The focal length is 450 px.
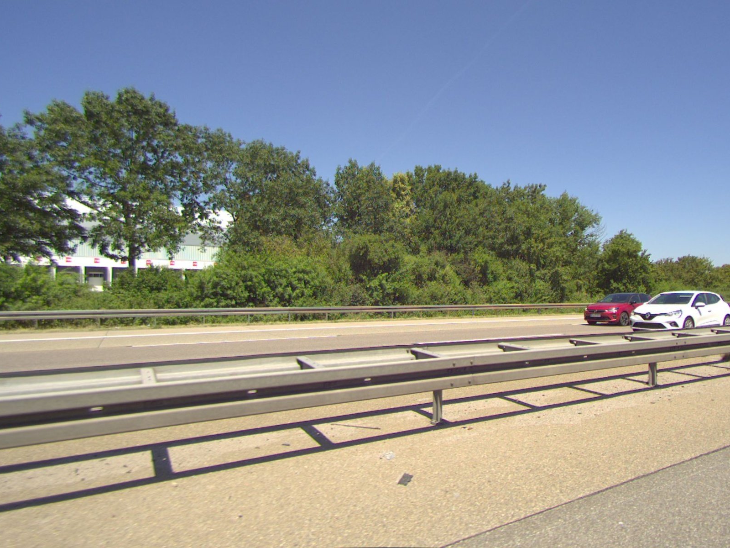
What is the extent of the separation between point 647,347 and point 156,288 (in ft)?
73.9

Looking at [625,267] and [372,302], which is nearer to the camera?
[372,302]

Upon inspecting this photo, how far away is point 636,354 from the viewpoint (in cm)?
579

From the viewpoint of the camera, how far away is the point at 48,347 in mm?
11701

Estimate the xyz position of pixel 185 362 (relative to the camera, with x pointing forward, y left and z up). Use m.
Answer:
(8.77, 3.40, -1.62)

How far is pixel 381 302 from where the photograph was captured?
2491cm

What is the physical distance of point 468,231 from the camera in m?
33.9

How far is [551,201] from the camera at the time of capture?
182ft

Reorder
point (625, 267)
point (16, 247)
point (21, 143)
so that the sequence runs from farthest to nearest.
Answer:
1. point (625, 267)
2. point (16, 247)
3. point (21, 143)

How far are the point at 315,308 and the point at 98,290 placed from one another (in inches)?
400

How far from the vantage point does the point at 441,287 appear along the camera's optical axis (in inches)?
1181

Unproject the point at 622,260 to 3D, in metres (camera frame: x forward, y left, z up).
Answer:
(40.42, -23.96, 1.20)

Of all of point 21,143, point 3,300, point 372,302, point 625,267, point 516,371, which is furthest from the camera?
point 625,267

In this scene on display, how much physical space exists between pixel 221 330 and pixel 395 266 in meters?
14.6

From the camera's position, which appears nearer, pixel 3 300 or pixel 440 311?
pixel 3 300

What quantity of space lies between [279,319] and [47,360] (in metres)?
12.6

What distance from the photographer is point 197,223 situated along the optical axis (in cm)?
3717

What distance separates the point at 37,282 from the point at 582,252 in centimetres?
5254

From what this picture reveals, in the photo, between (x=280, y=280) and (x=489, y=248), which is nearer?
(x=280, y=280)

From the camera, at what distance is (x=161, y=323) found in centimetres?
1945

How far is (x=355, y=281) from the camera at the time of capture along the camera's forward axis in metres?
27.2

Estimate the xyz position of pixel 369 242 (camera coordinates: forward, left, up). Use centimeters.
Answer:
(2849, -33, 191)

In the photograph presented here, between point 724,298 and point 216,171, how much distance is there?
33.2m
